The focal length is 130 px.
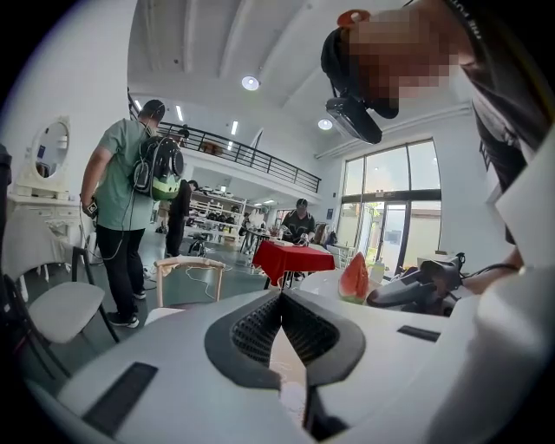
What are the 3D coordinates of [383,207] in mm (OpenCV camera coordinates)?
(3275, -548, 3556)

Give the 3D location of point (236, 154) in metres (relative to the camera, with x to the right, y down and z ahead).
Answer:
(-1.561, -2.503, 4.266)

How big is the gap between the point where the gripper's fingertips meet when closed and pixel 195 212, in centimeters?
448.6

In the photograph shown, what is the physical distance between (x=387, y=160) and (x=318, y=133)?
3.361 meters

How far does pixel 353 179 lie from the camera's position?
15.225 ft

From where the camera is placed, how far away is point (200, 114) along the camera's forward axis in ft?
14.624

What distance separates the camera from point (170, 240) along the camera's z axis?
2046 millimetres

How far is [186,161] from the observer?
335.4 cm

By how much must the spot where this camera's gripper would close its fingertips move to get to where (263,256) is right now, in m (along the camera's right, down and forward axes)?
(-0.223, 0.344, 1.533)

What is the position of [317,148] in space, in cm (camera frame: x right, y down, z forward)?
(180.4, -366.5, 571.7)

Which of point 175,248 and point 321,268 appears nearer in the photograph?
point 321,268

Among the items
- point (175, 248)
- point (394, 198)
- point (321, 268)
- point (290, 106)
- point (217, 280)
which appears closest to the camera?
point (217, 280)

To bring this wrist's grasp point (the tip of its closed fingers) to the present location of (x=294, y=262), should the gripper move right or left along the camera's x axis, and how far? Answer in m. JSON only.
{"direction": "right", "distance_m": 0.131}

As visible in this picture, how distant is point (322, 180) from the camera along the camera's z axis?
18.706 feet

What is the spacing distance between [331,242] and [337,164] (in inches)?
130.32

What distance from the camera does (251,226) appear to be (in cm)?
342.0

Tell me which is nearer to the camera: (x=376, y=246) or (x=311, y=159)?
(x=376, y=246)

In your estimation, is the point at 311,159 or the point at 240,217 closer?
the point at 240,217

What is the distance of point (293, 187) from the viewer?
5.035 meters

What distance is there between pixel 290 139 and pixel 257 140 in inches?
56.88

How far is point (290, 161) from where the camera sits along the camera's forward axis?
533.6 cm

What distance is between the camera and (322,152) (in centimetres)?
581.7

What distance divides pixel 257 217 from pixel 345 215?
3362 millimetres

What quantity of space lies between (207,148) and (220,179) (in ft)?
4.084

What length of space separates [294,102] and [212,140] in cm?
344.4

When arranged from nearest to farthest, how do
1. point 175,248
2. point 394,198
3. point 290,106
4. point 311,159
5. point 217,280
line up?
point 217,280
point 175,248
point 394,198
point 290,106
point 311,159

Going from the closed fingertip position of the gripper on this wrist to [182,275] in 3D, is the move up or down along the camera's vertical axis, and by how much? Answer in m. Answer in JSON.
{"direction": "down", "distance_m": 0.654}
